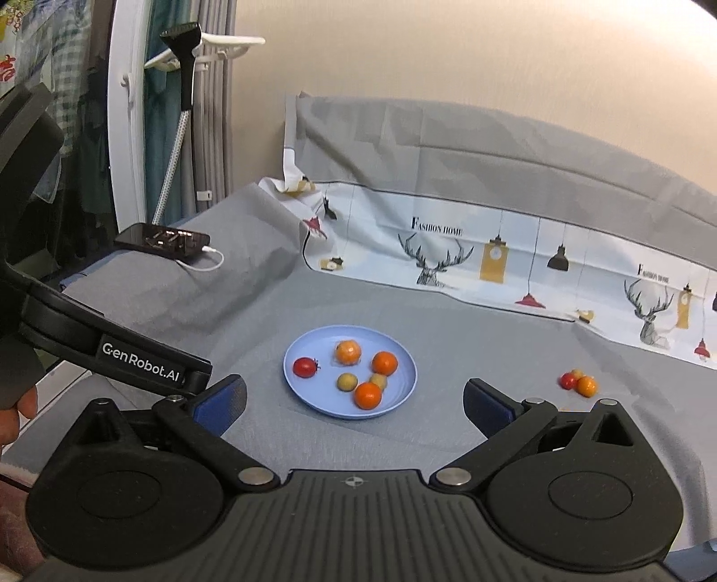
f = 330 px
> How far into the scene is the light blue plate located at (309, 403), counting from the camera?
16.4 in from the camera.
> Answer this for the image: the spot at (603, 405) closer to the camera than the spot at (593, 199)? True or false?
true
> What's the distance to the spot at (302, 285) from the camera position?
I'd say 28.0 in.
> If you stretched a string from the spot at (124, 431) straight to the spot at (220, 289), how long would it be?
Somewhere around 18.6 in.
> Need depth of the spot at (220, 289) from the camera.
19.9 in.
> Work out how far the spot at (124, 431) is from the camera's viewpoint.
I'd estimate 2.5 in.
